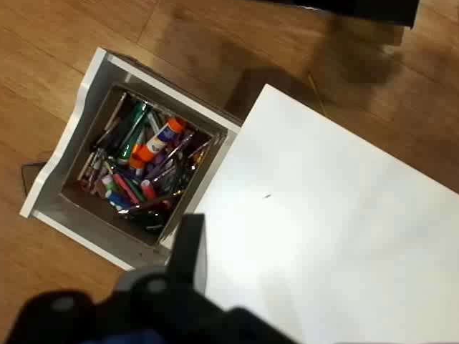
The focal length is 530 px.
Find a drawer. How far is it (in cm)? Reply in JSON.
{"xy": [49, 205], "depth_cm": 94.6}
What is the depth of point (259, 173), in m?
0.587
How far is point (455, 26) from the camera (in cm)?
122.8
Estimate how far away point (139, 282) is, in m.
0.117
